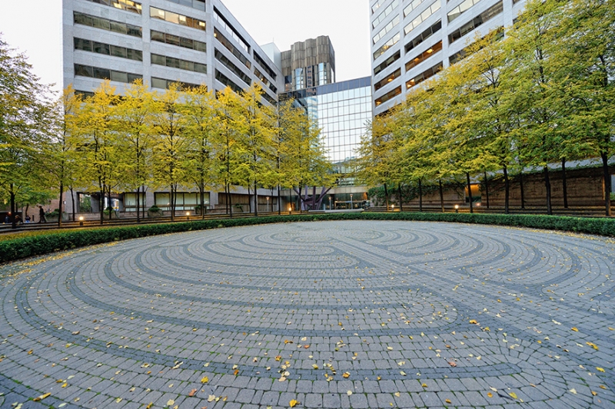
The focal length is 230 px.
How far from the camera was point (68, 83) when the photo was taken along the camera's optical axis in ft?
92.5

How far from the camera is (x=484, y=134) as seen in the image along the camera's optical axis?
20250 mm

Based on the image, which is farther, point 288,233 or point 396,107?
point 396,107

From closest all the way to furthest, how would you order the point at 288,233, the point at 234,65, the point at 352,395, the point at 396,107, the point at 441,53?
the point at 352,395
the point at 288,233
the point at 396,107
the point at 441,53
the point at 234,65

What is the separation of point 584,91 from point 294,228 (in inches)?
785

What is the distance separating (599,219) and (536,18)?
14.5 metres

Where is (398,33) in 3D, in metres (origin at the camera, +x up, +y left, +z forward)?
(31.51, -16.75, 43.03)

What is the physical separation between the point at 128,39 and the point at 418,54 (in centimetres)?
4309

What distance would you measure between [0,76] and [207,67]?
27981 millimetres

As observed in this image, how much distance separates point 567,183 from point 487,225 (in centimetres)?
1222

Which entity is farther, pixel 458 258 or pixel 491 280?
pixel 458 258

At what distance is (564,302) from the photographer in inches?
195

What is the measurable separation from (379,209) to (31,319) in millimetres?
35942

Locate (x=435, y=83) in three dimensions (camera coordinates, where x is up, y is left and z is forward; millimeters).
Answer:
(12656, -13337, 24391)

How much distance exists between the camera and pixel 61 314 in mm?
4984

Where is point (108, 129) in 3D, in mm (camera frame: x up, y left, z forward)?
(6005, 15838, 18656)

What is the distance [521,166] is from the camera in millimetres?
16906

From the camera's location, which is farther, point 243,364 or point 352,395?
point 243,364

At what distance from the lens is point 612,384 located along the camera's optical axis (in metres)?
2.80

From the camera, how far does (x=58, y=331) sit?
4371 millimetres

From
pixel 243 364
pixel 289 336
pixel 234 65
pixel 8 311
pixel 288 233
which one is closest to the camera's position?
pixel 243 364

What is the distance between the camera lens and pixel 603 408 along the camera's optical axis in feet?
8.14

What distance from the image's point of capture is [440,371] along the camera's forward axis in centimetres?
310
